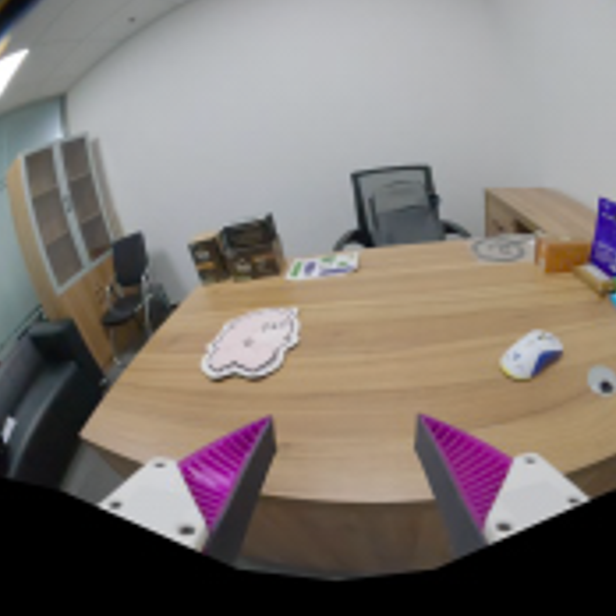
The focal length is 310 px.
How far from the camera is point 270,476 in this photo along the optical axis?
1.144 ft

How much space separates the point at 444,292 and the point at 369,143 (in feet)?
4.674

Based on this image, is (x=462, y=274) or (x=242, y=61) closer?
(x=462, y=274)

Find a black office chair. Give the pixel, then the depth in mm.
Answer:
(401,203), 1357 mm

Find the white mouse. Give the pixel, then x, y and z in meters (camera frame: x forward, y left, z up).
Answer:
(532, 355), at (0.360, -0.324, -0.073)

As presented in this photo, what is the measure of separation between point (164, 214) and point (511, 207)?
2313 millimetres

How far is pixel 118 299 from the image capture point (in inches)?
86.94

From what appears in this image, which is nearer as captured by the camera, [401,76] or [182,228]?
[401,76]

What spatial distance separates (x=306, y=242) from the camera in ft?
6.867

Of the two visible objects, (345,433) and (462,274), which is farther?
(462,274)

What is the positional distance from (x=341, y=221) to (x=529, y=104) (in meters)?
1.533

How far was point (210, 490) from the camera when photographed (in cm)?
9.1

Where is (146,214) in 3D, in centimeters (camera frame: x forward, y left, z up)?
(220.3, 133.5, 74.8)

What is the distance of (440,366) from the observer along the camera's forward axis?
440 mm

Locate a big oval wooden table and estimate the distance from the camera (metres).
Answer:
[366, 348], 0.523 metres

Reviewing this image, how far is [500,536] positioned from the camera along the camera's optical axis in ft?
0.165

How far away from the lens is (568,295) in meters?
0.482

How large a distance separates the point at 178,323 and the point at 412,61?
1.840 metres

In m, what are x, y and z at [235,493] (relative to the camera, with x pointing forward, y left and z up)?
(0.092, 0.027, -0.065)

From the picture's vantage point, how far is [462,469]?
9.7 cm
